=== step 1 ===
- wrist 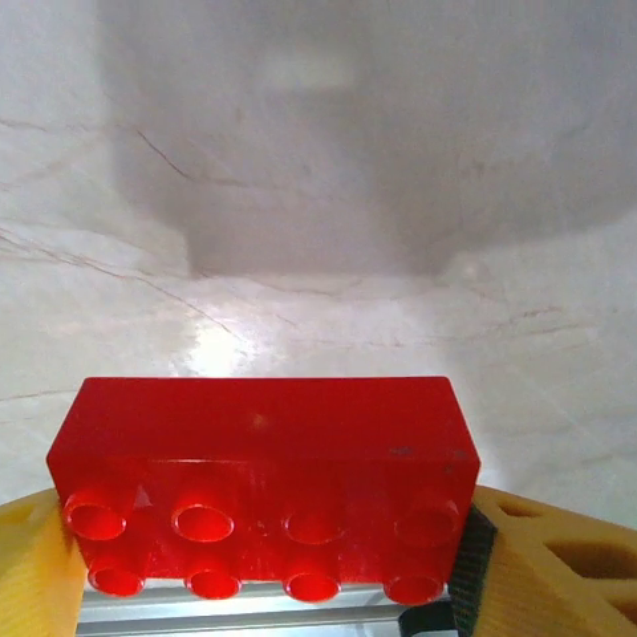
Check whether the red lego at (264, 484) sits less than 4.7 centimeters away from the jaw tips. yes
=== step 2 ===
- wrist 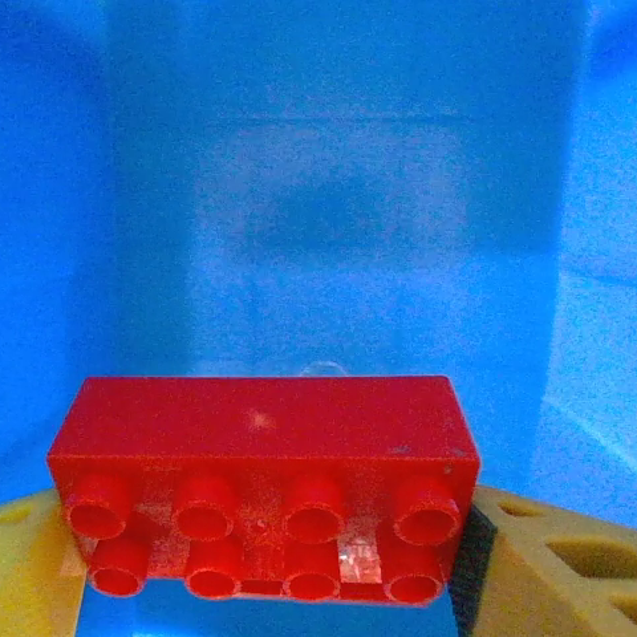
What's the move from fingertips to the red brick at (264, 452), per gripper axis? left by 0.0 centimeters, up by 2.3 centimeters and back by 0.9 centimeters
